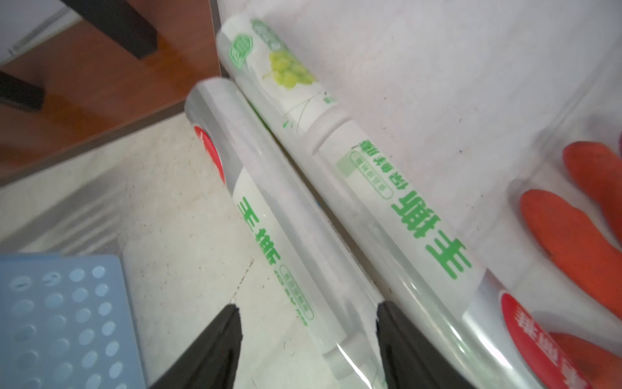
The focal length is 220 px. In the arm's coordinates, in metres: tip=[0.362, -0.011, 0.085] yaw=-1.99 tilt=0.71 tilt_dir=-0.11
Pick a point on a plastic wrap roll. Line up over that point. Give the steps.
Plastic wrap roll: at (333, 296)
Spot straight below the gripper: (319, 300)
Offset right in the picture: about 0.008 m
Offset up in the picture: about 0.002 m
Picture right, in the arm's axes = (cos(yaw), sin(yaw)) = (cos(-1.99), sin(-1.99)) = (-0.407, -0.913)
Picture up, in the arm's axes = (-sin(yaw), cos(yaw)) = (0.913, -0.407)
Move = offset right * picture right + offset up * picture up = 0.008 * (-0.407, -0.913) + 0.002 * (0.913, -0.407) = (-0.001, -0.008) m
New position = tip + move = (0.362, -0.011) + (-0.001, -0.008) = (0.361, -0.019) m
Distance to move = sqrt((-0.001)^2 + (-0.008)^2) = 0.008 m
Lined up already (within 0.02 m)? 0.008 < 0.02, so yes
